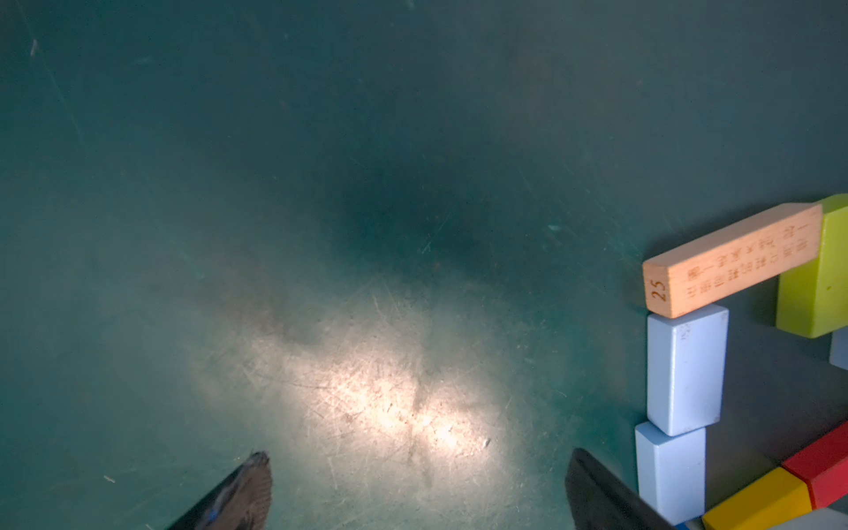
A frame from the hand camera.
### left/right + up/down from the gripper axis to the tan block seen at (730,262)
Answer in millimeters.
right by 137 / up by 34

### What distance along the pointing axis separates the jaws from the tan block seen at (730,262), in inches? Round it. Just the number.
2

